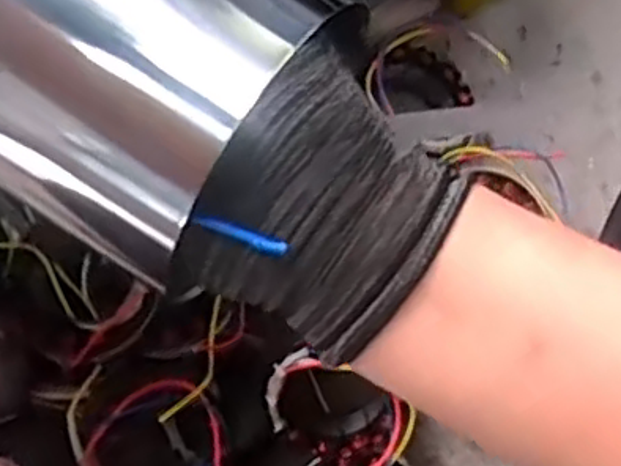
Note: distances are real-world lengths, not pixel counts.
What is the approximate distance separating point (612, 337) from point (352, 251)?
0.080 m

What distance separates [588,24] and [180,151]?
2.124 feet

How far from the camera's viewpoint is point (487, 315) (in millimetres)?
270

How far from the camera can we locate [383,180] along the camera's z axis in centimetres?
27.3

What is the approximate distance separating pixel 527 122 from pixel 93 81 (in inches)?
23.30

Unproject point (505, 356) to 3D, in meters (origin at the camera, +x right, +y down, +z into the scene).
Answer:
(0.059, 0.037, 0.271)

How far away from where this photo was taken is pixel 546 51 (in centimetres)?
82.9

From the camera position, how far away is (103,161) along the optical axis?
289 mm

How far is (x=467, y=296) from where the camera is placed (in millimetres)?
271

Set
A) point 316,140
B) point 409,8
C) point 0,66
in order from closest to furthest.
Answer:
1. point 316,140
2. point 0,66
3. point 409,8

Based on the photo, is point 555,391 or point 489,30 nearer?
point 555,391

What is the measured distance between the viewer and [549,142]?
806mm

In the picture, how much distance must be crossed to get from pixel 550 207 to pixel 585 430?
45.8 centimetres

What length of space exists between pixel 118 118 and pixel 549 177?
0.472 meters

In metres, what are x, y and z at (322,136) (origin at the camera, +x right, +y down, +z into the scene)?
(0.004, -0.028, 0.263)

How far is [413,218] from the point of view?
0.273m

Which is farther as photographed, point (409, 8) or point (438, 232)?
point (409, 8)

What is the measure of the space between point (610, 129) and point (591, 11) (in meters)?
0.117

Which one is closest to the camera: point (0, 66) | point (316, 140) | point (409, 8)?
point (316, 140)

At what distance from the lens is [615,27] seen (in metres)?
0.833

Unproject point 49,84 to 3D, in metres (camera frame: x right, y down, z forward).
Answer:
(-0.081, -0.047, 0.292)

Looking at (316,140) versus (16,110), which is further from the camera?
(16,110)

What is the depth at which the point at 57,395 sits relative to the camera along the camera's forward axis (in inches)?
28.44
